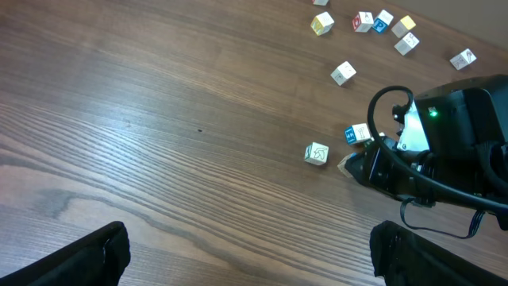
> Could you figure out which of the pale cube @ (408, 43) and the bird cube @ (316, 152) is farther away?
The pale cube is further away.
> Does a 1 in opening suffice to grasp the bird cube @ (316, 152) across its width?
no
